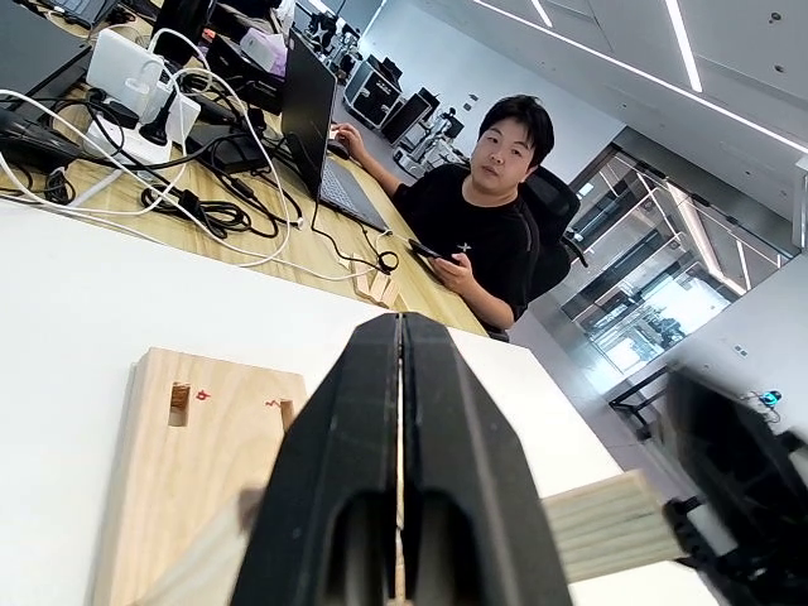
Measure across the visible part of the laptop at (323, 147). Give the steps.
Real size ~ 43.1 cm
Endpoints: (289, 48), (347, 215)
Apparent size = sqrt((347 - 289)**2 + (215 - 48)**2) = 177 px
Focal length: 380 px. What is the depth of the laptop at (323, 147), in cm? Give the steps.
Depth = focal length * real size / apparent size = 380 * 43.1 / 177 = 92.5 cm
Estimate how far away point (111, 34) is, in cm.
49.0
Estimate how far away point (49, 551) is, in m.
0.20
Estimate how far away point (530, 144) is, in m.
0.95
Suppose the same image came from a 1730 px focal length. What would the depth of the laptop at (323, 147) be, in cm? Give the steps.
Depth = focal length * real size / apparent size = 1730 * 43.1 / 177 = 421.3 cm
